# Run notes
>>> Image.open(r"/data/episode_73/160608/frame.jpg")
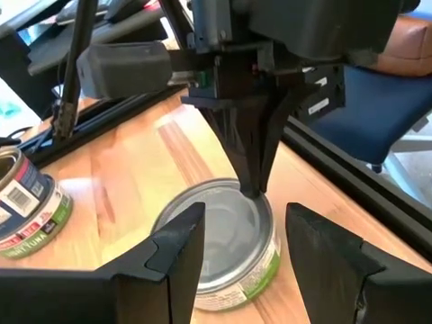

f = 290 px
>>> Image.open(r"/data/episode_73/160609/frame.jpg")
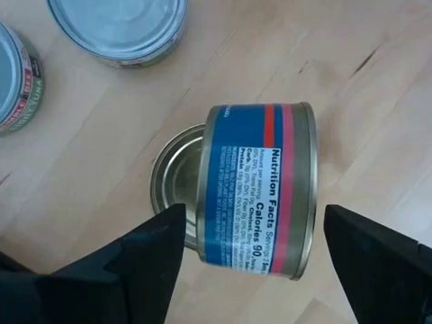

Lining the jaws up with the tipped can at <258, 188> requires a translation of 0.4 cm to the right and 1.1 cm up.
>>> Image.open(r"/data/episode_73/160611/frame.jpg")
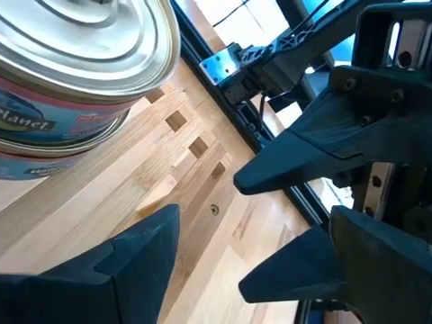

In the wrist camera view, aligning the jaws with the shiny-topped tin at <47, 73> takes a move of 5.6 cm to the left and 5.2 cm up.
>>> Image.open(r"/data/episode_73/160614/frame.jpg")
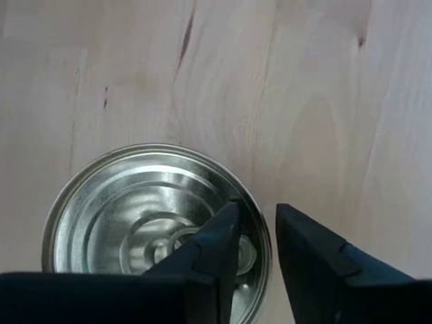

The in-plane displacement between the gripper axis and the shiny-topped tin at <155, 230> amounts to 3.4 cm to the left and 0.3 cm down.
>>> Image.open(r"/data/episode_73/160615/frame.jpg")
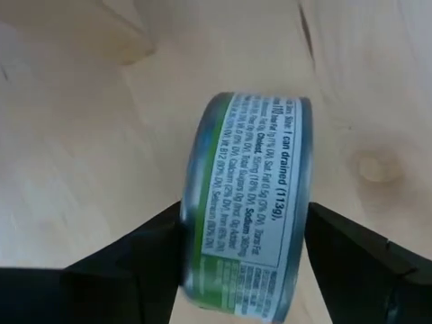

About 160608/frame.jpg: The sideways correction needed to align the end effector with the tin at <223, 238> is 0.9 cm to the left.
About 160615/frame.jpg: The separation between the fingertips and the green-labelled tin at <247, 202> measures 2.6 cm.
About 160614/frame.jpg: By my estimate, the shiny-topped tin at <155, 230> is 10.6 cm from the camera.
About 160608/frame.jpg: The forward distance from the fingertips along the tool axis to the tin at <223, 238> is 6.7 cm.
